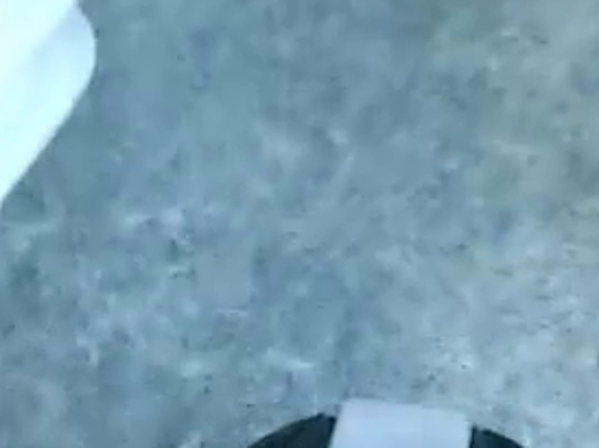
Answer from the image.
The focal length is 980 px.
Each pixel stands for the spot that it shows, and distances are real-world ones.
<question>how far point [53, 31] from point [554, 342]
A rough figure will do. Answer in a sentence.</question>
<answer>It comes to 101 millimeters.</answer>
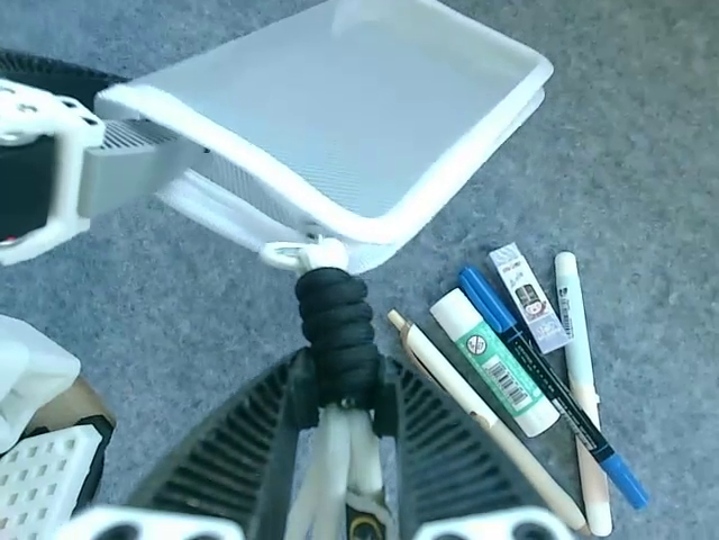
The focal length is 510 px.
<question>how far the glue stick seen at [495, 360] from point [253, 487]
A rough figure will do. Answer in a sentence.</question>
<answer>It comes to 187 millimeters.</answer>
